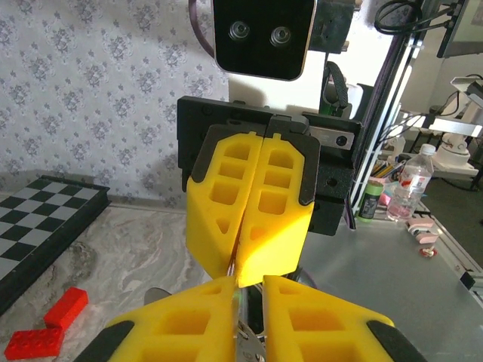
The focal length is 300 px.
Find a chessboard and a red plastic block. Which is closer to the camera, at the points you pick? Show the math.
Chessboard: at (44, 216), depth ≈ 60.4 cm
Red plastic block: at (61, 316), depth ≈ 44.2 cm
Compare the depths: 44.2 < 60.4
Closer: red plastic block
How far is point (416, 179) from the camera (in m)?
0.776
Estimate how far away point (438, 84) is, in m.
3.145
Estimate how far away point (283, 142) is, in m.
0.134
